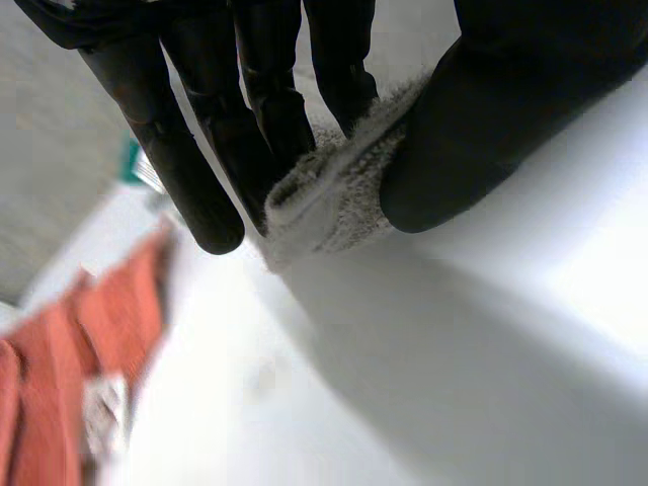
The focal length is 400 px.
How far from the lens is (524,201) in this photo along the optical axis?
7.62 inches

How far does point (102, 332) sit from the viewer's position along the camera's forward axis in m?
0.304

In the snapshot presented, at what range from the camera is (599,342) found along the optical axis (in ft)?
0.478

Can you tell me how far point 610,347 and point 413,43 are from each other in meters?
0.259

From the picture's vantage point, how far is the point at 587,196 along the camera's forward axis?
176mm

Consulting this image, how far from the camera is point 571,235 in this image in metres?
0.172

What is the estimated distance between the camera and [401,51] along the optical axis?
316 mm

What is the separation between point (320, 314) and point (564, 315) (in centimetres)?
12.0

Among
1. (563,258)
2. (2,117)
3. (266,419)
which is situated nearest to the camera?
(563,258)

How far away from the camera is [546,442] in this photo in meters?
0.139

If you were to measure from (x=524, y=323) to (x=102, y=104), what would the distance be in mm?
664

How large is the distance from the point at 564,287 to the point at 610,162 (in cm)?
6.4

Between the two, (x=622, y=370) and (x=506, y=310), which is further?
(x=506, y=310)

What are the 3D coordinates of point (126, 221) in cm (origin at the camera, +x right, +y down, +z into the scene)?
(-27.1, -3.4, 54.0)

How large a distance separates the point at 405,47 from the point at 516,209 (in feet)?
0.606

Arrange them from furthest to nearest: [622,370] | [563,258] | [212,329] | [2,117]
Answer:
[2,117] → [212,329] → [563,258] → [622,370]

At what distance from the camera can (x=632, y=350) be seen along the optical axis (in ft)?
0.456

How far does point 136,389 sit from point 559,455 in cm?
25.3

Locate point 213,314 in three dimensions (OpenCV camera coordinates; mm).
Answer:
(-78, 47, 276)

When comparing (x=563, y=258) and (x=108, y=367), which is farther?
(x=108, y=367)

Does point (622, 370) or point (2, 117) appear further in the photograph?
point (2, 117)

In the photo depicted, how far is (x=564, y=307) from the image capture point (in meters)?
0.159

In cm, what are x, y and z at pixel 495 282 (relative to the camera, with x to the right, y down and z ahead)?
(7.8, 1.7, 18.0)
